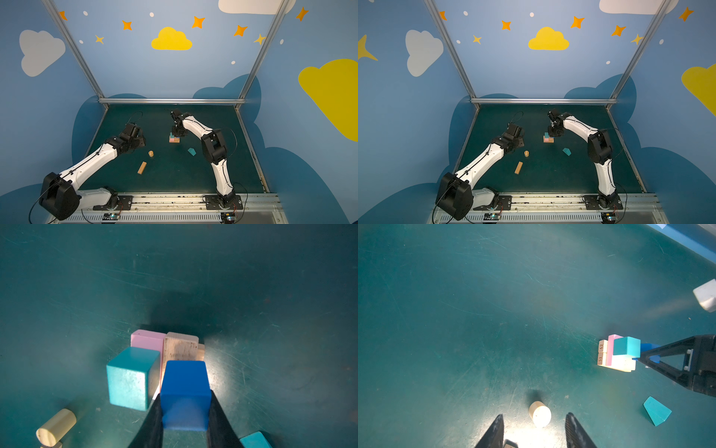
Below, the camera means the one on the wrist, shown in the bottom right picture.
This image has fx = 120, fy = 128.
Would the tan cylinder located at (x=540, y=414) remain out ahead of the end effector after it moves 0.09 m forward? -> no
